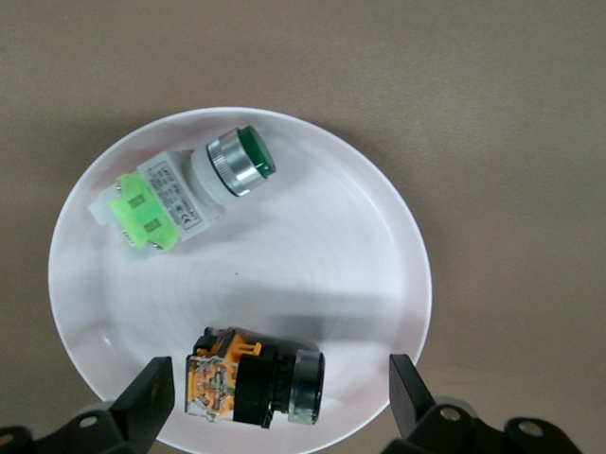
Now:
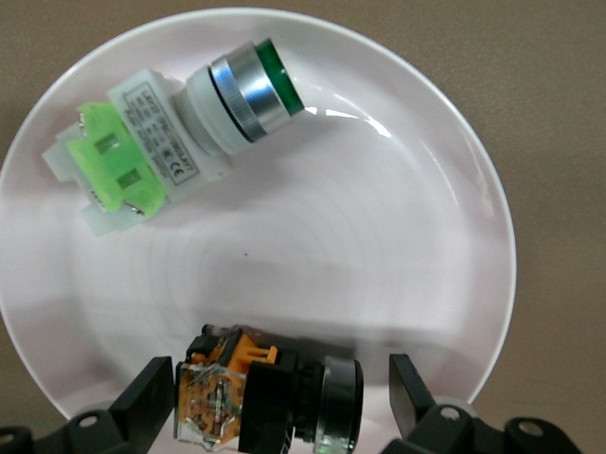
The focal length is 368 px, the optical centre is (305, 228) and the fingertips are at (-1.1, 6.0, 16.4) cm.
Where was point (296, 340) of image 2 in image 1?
[276, 337]
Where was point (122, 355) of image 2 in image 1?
[142, 351]
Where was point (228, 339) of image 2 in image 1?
[224, 338]
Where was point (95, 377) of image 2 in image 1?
[121, 369]
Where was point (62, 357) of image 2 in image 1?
[97, 353]
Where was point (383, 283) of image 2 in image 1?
[339, 290]
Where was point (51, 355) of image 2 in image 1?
[90, 352]
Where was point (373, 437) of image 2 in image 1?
[337, 413]
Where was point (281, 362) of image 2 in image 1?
[263, 354]
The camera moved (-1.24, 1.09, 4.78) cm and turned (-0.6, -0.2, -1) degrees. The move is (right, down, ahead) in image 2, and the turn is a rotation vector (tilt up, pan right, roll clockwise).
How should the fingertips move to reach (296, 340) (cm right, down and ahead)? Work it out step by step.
Same point in image 1: (276, 337)
Lens distortion: small
Without the rotation = (276, 337) rotated by (0.6, 0.2, 1) degrees = (276, 332)
Parallax in x = 276 − 296 = -20 px
Pixels from centre = 276 − 305 = -29 px
Depth = (focal length × move right − pixels from centre × move ahead) ÷ parallax = (368 × (-1.24) − (-29) × 4.78) ÷ (-20) = (-456.32 − (-138.62)) ÷ (-20) = -317.7 ÷ (-20) = 15.9 cm
Right of the camera = (x − centre x) × depth ÷ focal length = (296 − 305) × 15.9 ÷ 368 = -0.4 cm
Down from the camera = (y − centre y) × depth ÷ focal length = (340 − 228) × 15.9 ÷ 368 = 4.8 cm
Offset = (right, down, depth) − fingertips = (-0.4, 4.8, 15.9) − (-1.1, 6.0, 16.4) = (0.7, -1.2, -0.5) cm
Is that point where the fingertips would close? maybe
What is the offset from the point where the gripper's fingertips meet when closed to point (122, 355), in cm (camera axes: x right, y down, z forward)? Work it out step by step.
Same point in image 1: (142, 351)
Lens distortion: small
Without the rotation = (142, 351) rotated by (0.6, 0.2, 1) degrees = (142, 344)
Parallax in x = 142 − 122 = 20 px
Pixels from centre = 142 − 305 = -163 px
Depth = (focal length × move right − pixels from centre × move ahead) ÷ parallax = (368 × (-1.24) − (-163) × 4.78) ÷ 20 = (-456.32 − (-779.14)) ÷ 20 = 322.82 ÷ 20 = 16.1 cm
Right of the camera = (x − centre x) × depth ÷ focal length = (122 − 305) × 16.1 ÷ 368 = -8.0 cm
Down from the camera = (y − centre y) × depth ÷ focal length = (355 − 228) × 16.1 ÷ 368 = 5.6 cm
Offset = (right, down, depth) − fingertips = (-8.0, 5.6, 16.1) − (-1.1, 6.0, 16.4) = (-6.9, -0.4, -0.3) cm
Is that point where the fingertips would close? no
